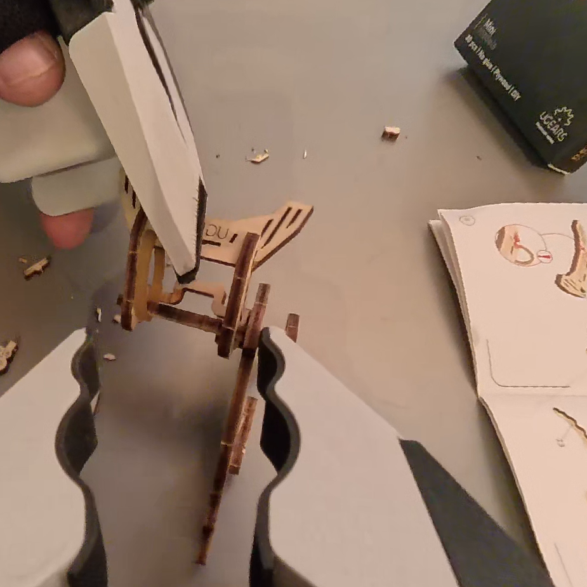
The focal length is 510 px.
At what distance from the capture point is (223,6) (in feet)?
1.098

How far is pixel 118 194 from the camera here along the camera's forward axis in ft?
0.569

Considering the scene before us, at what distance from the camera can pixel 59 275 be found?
0.202 meters

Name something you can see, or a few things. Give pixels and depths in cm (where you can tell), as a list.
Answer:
- wooden model (191, 294)
- table (330, 89): 30.6 cm

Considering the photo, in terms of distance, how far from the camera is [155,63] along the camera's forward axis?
17.2cm

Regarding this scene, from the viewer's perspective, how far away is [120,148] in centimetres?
13.5

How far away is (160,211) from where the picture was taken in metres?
0.137

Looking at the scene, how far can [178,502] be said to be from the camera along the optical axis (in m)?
0.160

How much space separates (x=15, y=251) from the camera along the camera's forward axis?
0.204 m

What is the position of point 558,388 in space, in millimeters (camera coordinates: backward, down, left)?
(-219, 40, -97)
